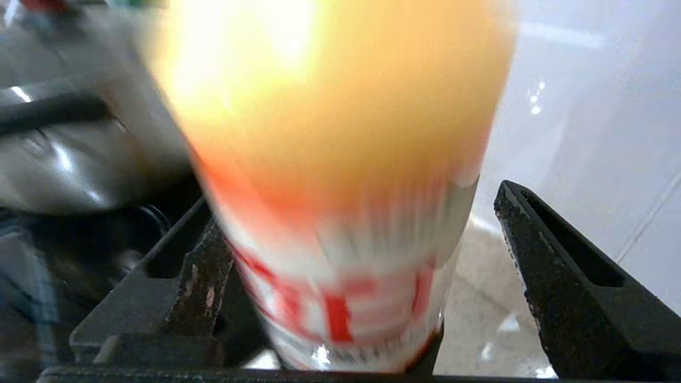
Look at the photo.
Which sits in front relative to the camera, pixel (655, 229) or pixel (103, 150)?
Pixel (655, 229)
Which object has the greater depth, pixel (118, 152) or pixel (644, 200)?
Pixel (118, 152)
Depth reading at pixel (91, 122)?
24.7 cm
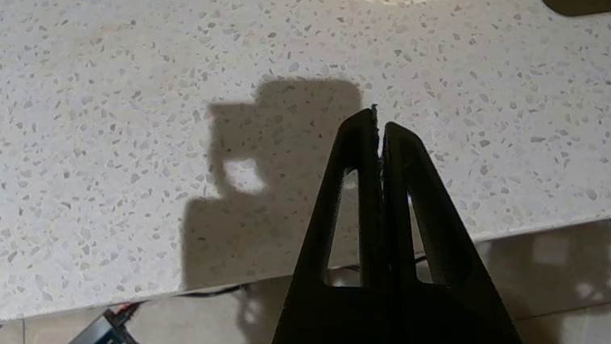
Depth reading at pixel (271, 120)?
28.0 cm
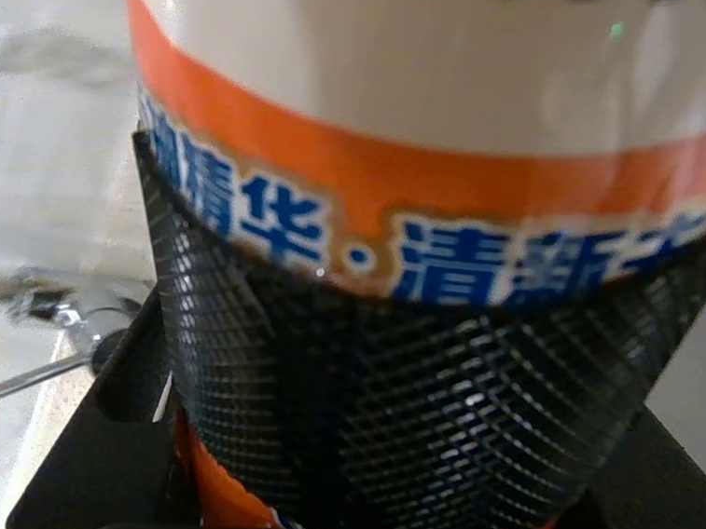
Depth reading at pixel (138, 255)?
52.2 cm
